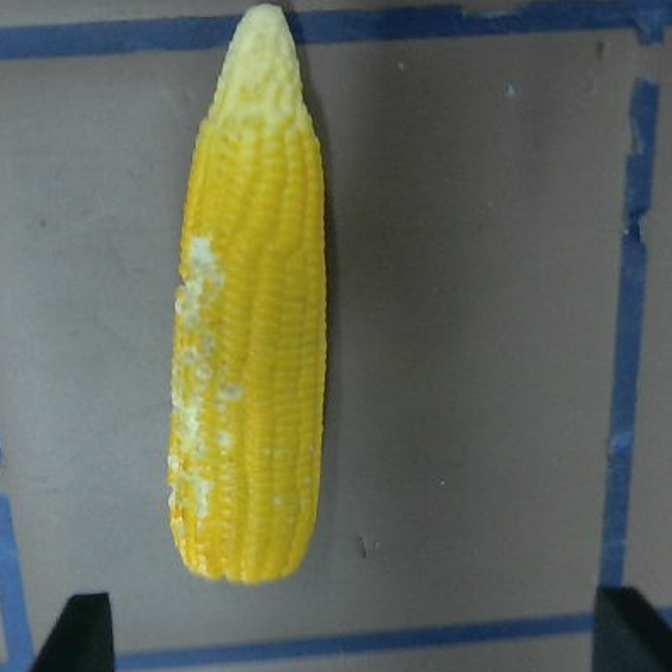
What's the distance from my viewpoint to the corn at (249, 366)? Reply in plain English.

The corn at (249, 366) appears at a camera distance of 24.2cm.

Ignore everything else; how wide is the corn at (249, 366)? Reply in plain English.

The corn at (249, 366) is approximately 4.6cm in width.

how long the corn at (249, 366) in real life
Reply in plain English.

At its longest, the corn at (249, 366) measures roughly 18.3cm.

